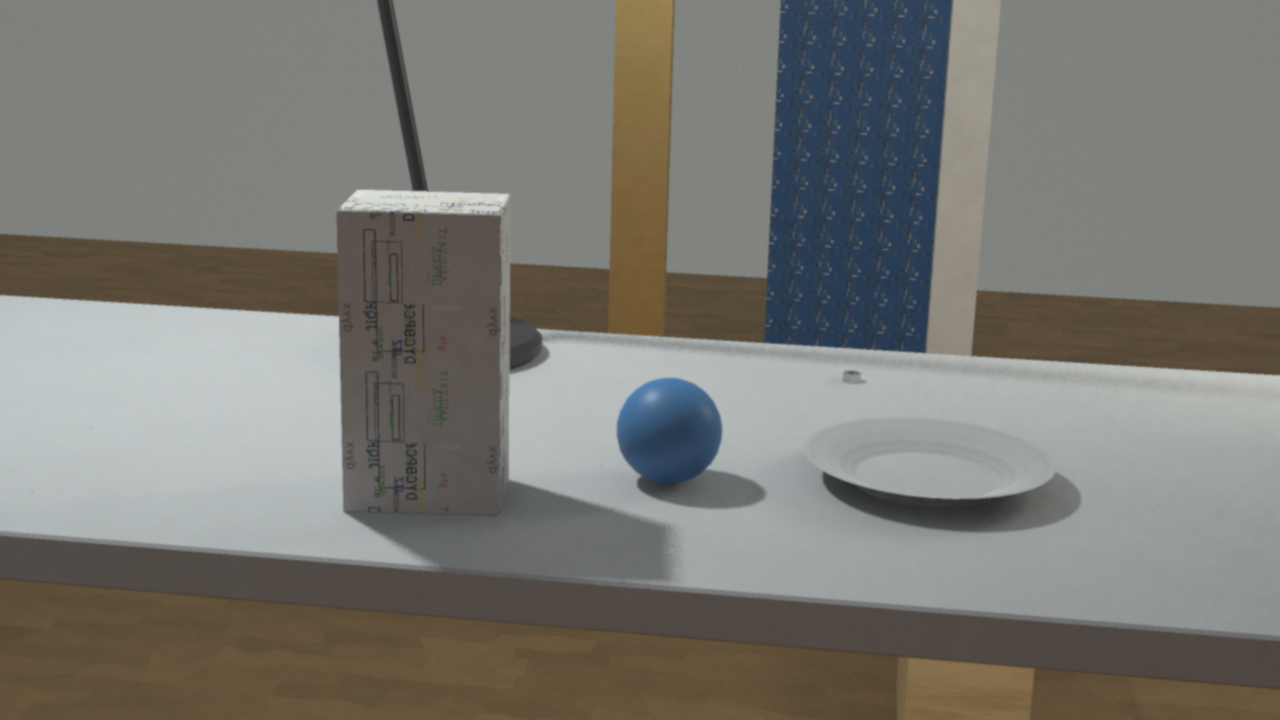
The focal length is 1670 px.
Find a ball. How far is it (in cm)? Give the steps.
Position in the image: (669, 430)
Edges: (632, 393), (706, 467)
Size in pixels = √((706 − 632)² + (467 − 393)²) = 105 px
Real size ≈ 6.5 cm
Distance from the camera = focal length × real size ÷ size in pixels = 1670 × 6.5 ÷ 105 = 103.4 cm
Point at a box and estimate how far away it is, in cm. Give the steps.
Position in the image: (424, 351)
Edges: (423, 192), (423, 513)
Size in pixels = 513 − 192 = 321 px
Real size ≈ 18.9 cm
Distance from the camera = focal length × real size ÷ size in pixels = 1670 × 18.9 ÷ 321 = 98.3 cm
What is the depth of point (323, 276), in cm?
555.5
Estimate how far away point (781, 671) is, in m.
2.828
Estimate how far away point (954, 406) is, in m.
1.232
